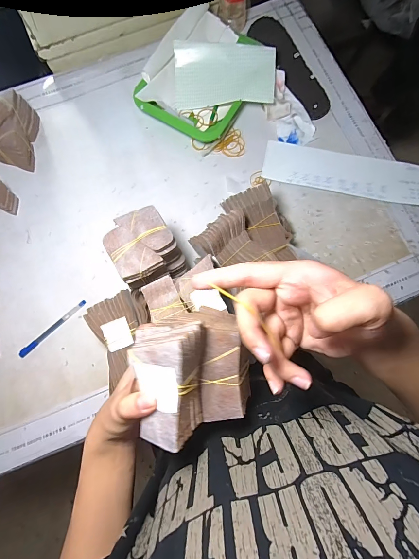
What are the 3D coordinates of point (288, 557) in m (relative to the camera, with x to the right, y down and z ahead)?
(0.049, 0.172, 0.180)

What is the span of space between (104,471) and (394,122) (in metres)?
2.078

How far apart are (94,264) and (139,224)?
0.194 metres

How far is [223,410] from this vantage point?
0.278 m

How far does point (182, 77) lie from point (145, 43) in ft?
0.449

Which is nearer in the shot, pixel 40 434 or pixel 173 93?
pixel 40 434

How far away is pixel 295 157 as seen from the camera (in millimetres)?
610

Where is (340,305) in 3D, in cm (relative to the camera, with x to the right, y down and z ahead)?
(8.8, 1.7, 19.7)

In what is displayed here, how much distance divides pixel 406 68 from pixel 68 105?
5.024ft

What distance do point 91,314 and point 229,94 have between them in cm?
52.4

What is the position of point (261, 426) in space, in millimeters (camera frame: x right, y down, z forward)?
(53, 150, 297)

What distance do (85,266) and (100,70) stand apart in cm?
44.7

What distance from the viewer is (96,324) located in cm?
43.9

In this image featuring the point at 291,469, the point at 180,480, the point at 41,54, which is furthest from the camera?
the point at 41,54

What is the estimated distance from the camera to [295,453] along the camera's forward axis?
253mm

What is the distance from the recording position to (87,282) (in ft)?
1.832

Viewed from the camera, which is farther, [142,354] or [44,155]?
[44,155]

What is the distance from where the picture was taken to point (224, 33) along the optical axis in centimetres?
61.8

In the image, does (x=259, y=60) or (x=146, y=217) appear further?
(x=259, y=60)

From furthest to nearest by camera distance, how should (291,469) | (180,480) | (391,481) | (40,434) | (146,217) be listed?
1. (40,434)
2. (146,217)
3. (180,480)
4. (291,469)
5. (391,481)

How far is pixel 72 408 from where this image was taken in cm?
51.0

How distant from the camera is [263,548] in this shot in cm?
18.8

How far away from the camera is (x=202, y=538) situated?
0.207 meters
